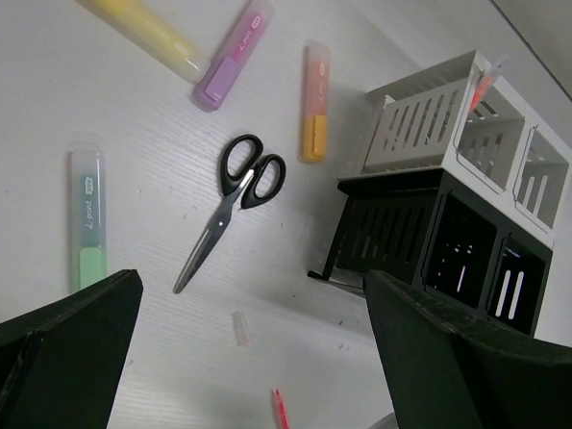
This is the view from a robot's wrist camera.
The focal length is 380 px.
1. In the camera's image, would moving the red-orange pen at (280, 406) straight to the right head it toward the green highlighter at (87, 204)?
No.
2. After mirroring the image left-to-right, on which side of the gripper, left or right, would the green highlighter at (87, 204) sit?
Right.
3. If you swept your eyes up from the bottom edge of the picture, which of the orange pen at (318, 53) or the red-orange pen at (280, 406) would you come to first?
The red-orange pen.
